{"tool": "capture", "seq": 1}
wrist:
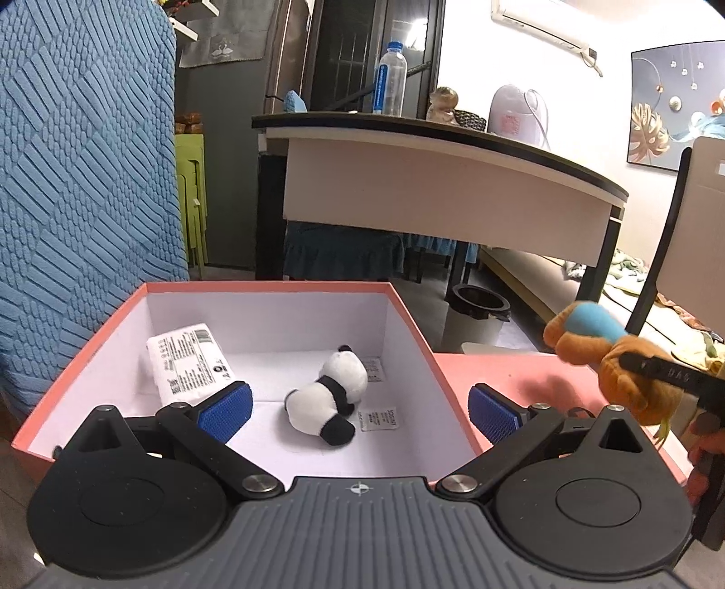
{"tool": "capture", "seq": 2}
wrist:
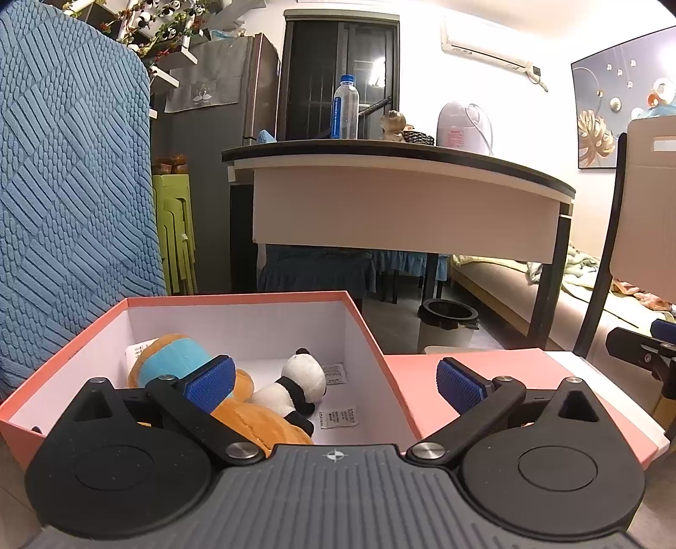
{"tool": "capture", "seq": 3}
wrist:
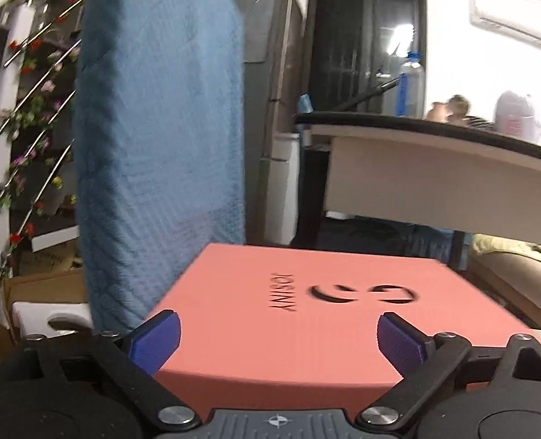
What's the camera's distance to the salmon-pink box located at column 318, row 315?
approximately 276 mm
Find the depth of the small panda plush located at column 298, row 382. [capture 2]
approximately 333 mm
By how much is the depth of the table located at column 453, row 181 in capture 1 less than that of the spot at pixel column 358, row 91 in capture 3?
1841 mm
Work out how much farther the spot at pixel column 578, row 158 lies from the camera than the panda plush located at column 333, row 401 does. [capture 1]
approximately 1711 mm
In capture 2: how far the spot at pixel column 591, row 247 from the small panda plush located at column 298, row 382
approximately 2449 mm
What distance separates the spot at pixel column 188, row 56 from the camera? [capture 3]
approximately 334 mm
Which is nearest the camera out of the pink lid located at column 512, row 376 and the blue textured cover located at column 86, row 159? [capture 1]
the blue textured cover
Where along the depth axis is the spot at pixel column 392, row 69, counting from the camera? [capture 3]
approximately 2324 mm
